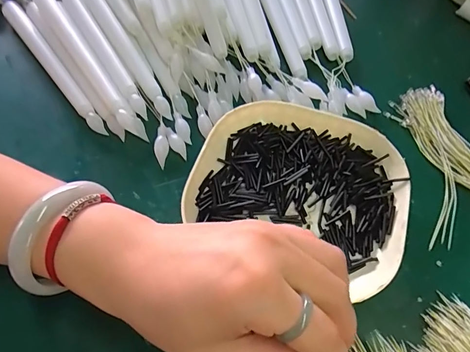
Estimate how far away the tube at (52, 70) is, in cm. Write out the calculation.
Opposite edges: (5, 2), (104, 134)
True size ≈ 14.0 cm
Size in pixels = √((104 - 5)² + (134 - 2)²) = 165 px
Focal length ≈ 380 px
Distance from the camera = focal length · true size / size in pixels = 380 · 14.0 / 165 = 32.2 cm
